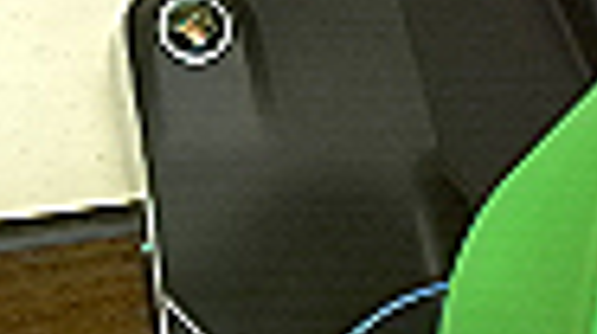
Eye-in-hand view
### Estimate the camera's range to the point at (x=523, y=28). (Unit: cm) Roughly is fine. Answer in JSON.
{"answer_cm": 53}

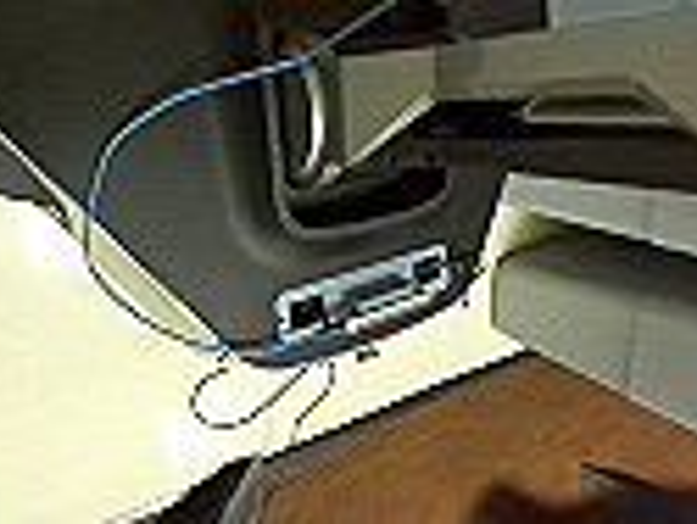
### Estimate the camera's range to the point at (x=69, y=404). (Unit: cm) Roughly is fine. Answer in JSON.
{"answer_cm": 74}

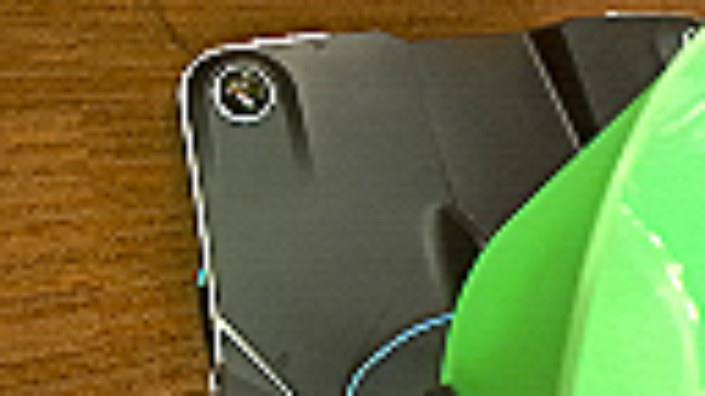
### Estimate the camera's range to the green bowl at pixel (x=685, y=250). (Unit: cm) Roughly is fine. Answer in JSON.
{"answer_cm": 17}

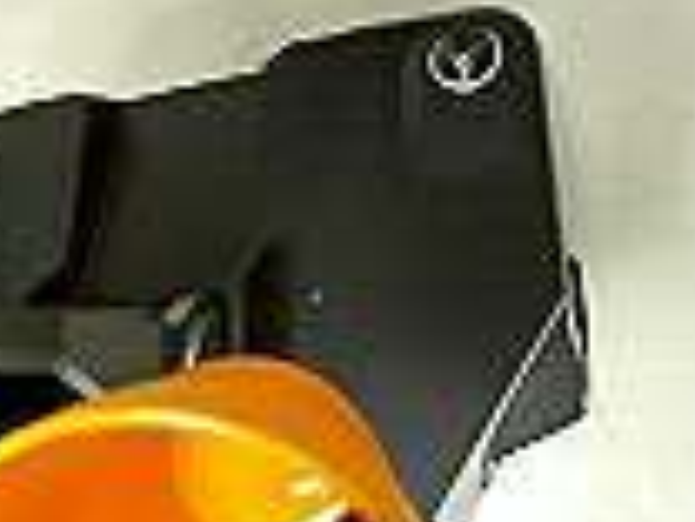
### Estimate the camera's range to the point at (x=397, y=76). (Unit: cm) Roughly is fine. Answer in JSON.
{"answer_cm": 49}

